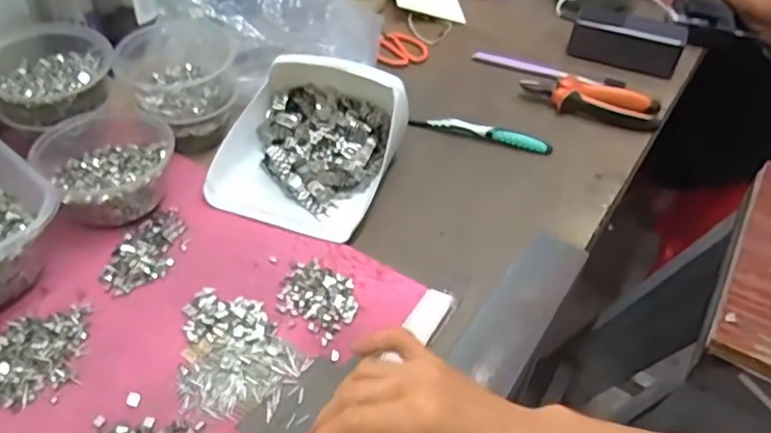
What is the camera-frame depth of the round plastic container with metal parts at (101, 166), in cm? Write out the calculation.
Edge pixels: (27, 156), (173, 155)
True size across the view ~ 13.0 cm
Size in pixels = sqrt((173 - 27)**2 + (156 - 155)**2) = 146 px
Focal length ~ 600 px
Distance from the camera = focal length * true size / size in pixels = 600 * 13.0 / 146 = 53.4 cm
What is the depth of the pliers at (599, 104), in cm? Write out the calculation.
Edge pixels: (520, 84), (659, 116)
True size across the view ~ 16.4 cm
Size in pixels = sqrt((659 - 520)**2 + (116 - 84)**2) = 143 px
Distance from the camera = focal length * true size / size in pixels = 600 * 16.4 / 143 = 68.8 cm
